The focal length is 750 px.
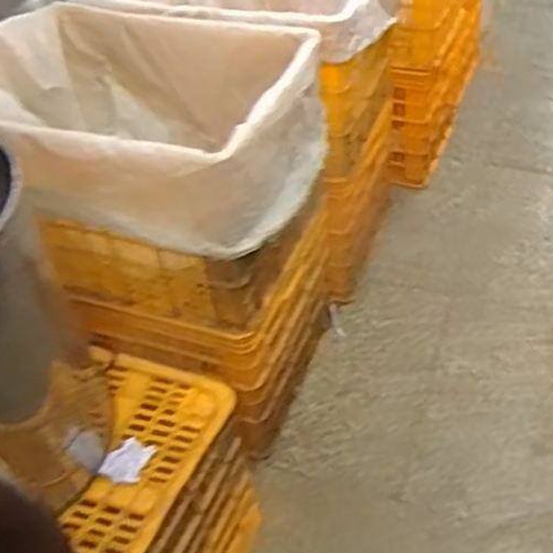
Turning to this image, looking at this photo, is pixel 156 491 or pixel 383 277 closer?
pixel 156 491

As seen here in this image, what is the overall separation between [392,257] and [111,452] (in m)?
1.074

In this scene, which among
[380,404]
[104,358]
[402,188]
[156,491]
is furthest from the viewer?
[402,188]

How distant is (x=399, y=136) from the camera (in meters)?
2.237

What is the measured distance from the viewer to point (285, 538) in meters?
1.585

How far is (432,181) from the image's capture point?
7.751 ft

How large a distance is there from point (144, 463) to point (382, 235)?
1.124 metres

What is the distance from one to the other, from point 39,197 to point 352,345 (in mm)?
916

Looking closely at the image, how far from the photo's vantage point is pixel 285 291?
158.7 cm

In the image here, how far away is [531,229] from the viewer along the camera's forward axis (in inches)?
86.77

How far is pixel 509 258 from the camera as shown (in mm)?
2108

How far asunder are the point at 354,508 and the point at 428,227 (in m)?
0.895

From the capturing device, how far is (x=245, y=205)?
4.015ft

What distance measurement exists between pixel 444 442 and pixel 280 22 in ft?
3.181

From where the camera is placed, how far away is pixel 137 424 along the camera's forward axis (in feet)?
4.377

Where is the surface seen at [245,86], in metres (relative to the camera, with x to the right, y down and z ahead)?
(-0.065, -0.408, 1.574)

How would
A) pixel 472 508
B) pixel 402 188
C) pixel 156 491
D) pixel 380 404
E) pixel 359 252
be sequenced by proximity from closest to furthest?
pixel 156 491 → pixel 472 508 → pixel 380 404 → pixel 359 252 → pixel 402 188

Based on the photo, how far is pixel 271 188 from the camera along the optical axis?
1322mm

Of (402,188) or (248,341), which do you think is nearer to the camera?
(248,341)

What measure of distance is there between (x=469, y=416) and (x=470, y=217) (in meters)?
0.736

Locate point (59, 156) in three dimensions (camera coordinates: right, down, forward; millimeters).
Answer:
(-365, -204, 1257)

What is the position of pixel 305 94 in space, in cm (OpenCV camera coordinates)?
(5.6, -34.5, 139.7)

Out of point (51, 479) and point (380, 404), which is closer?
point (51, 479)
